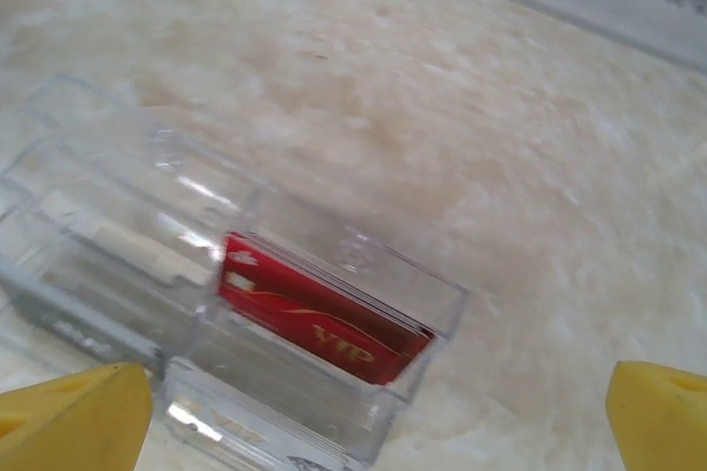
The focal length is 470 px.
(1) How far is the red card at 358,338 from the end of the gripper fingers, in cm? Answer in JSON.
Solution: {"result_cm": 10.4}
